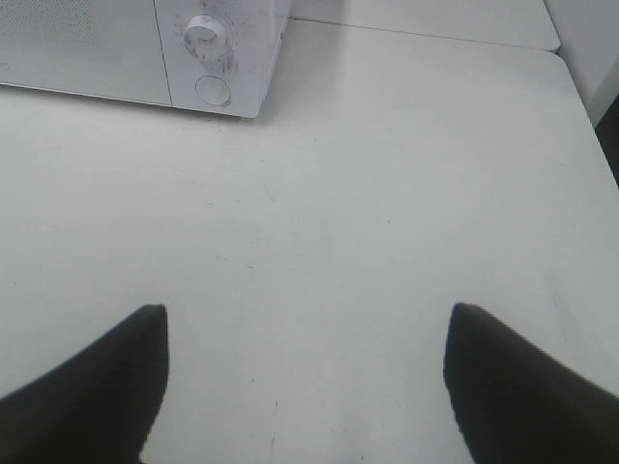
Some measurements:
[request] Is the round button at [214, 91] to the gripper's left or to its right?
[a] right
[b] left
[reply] [b] left
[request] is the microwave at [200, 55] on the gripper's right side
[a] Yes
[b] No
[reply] [b] No
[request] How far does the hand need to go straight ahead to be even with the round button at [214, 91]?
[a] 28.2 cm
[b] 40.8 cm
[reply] [b] 40.8 cm
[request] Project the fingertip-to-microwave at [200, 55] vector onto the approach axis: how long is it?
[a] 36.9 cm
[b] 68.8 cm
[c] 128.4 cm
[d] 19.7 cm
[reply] [a] 36.9 cm
